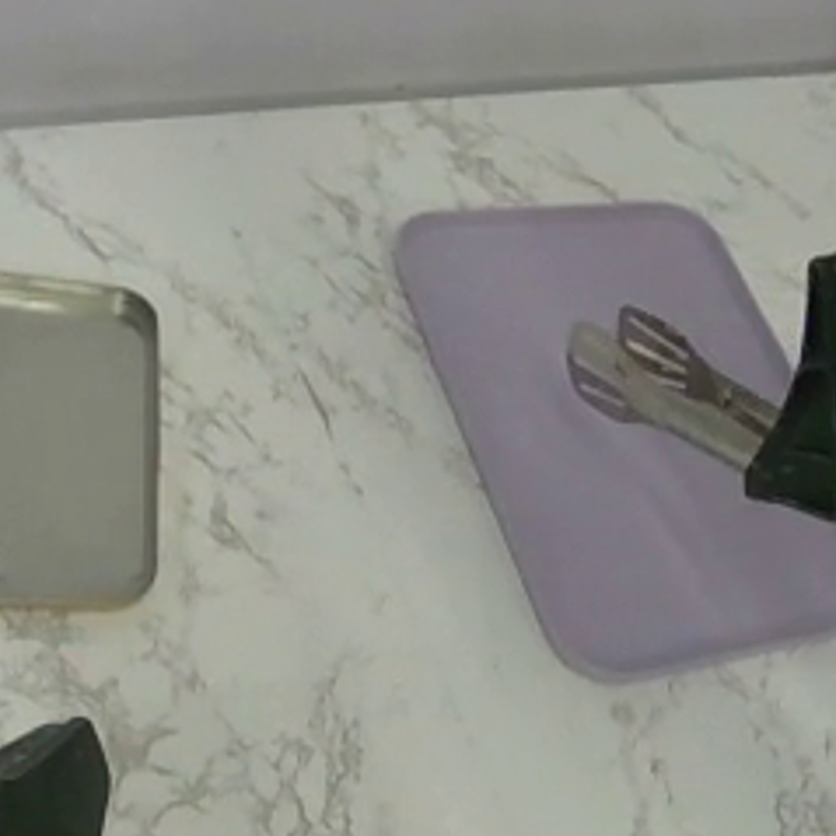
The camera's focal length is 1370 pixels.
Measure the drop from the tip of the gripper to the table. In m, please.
I'd estimate 0.428m.
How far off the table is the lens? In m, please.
The camera is at 0.559m.
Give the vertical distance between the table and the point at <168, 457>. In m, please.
It's 0.000m up.
